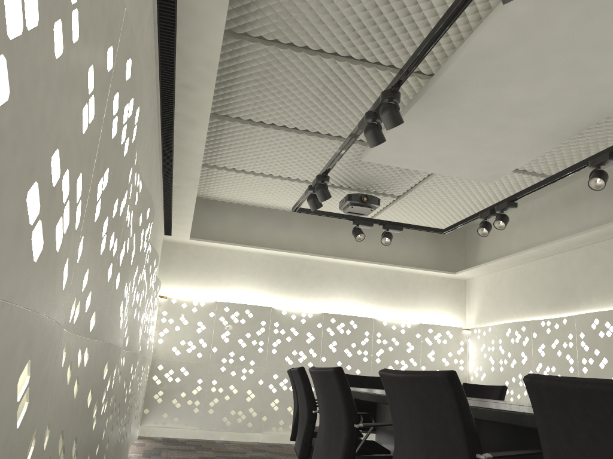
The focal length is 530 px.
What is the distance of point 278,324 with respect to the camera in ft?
19.0

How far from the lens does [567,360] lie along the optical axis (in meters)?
4.67

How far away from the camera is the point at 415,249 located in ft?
21.6

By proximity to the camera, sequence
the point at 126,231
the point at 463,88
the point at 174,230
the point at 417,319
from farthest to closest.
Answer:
the point at 417,319
the point at 174,230
the point at 463,88
the point at 126,231

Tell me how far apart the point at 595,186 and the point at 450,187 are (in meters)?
1.85

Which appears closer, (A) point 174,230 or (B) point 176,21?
(B) point 176,21

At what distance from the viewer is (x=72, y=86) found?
75cm

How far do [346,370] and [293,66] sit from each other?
147 inches

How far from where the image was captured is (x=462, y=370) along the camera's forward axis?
6194 millimetres

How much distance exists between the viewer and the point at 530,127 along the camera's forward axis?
117 inches

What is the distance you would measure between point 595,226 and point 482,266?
55.2 inches

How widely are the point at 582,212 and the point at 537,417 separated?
418 cm

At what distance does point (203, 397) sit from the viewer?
17.8ft

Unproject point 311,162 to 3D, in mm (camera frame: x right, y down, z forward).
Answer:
(44, -578, 4601)

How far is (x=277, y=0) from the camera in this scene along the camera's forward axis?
2.65m

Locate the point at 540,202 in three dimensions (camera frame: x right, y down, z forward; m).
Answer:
(2.40, -0.27, 5.44)

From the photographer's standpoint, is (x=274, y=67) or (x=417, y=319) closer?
(x=274, y=67)

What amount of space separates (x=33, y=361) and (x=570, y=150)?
415cm

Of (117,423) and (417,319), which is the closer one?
(117,423)

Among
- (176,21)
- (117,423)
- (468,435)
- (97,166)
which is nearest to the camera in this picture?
(97,166)

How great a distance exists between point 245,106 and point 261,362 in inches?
118

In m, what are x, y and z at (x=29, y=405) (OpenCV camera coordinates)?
(-0.37, 0.24, 0.71)

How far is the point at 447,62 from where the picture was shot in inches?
99.1
